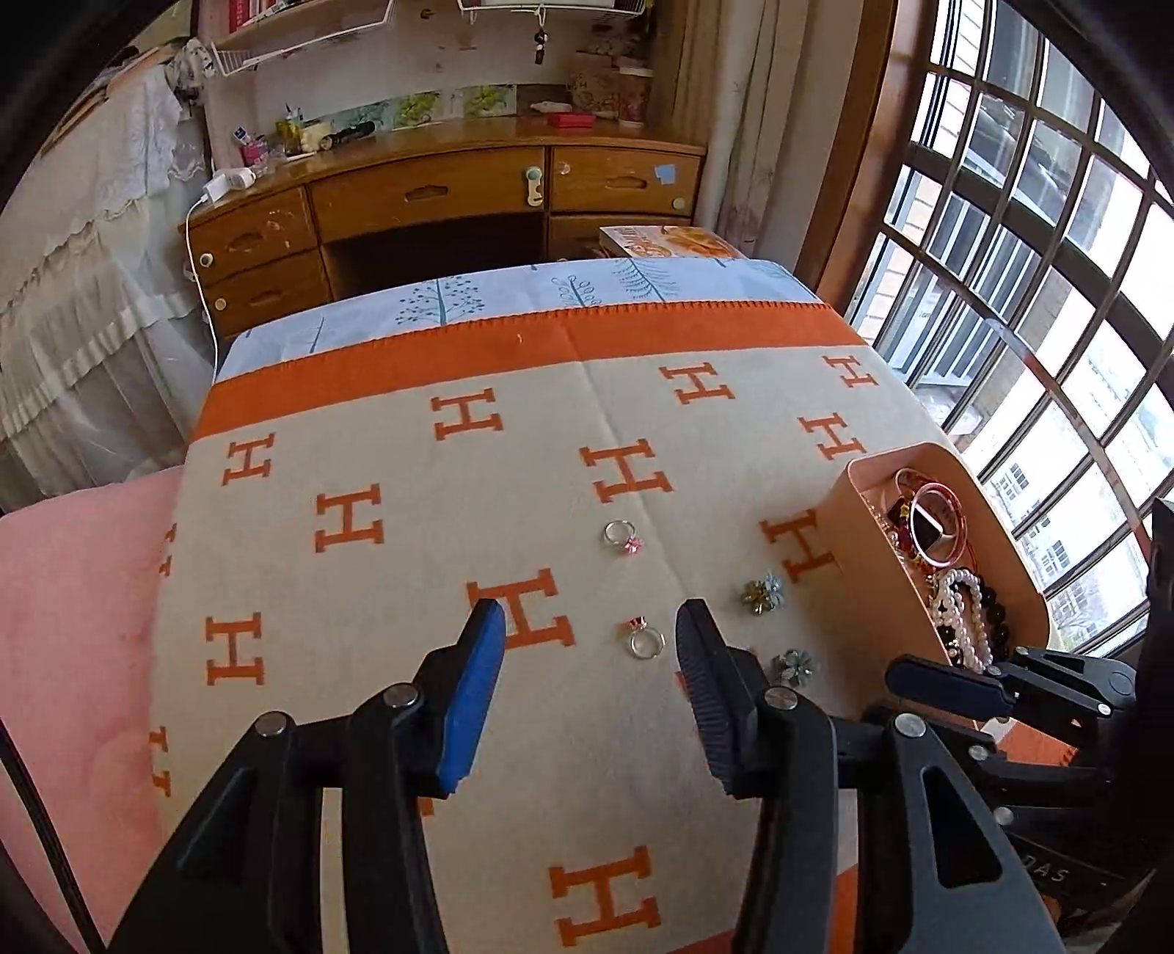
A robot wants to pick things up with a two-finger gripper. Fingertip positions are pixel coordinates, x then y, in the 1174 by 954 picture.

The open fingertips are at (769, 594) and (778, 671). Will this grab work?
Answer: No

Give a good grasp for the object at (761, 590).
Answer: [[765, 569], [768, 619]]

